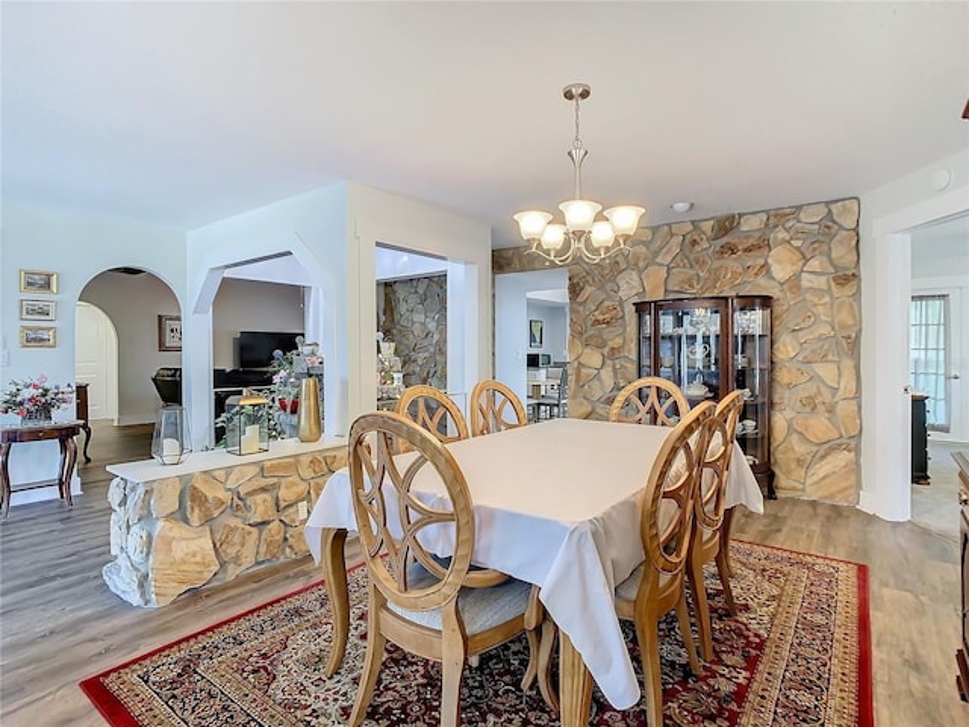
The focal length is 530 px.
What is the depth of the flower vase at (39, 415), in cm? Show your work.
Endpoints: (20, 417), (53, 414)
Actual size ~ 26.3 cm
Size in pixels = sqrt((53 - 20)**2 + (417 - 414)**2) = 33 px
Depth = focal length * actual size / size in pixels = 530 * 26.3 / 33 = 422.4 cm
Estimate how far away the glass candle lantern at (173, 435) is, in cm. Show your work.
Endpoints: (171, 404), (171, 465)
Actual size ~ 32.6 cm
Size in pixels = 465 - 404 = 61 px
Depth = focal length * actual size / size in pixels = 530 * 32.6 / 61 = 283.2 cm
